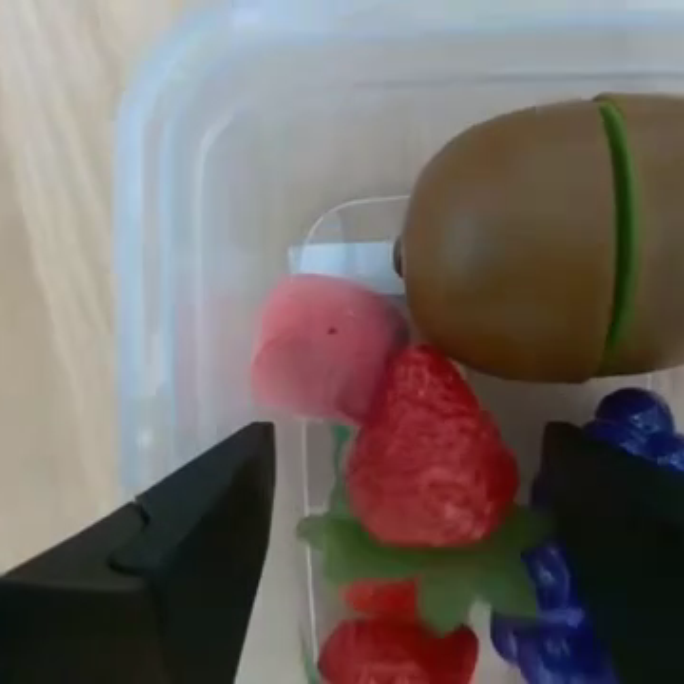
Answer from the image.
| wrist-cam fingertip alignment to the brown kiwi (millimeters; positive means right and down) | (+28, -38) |
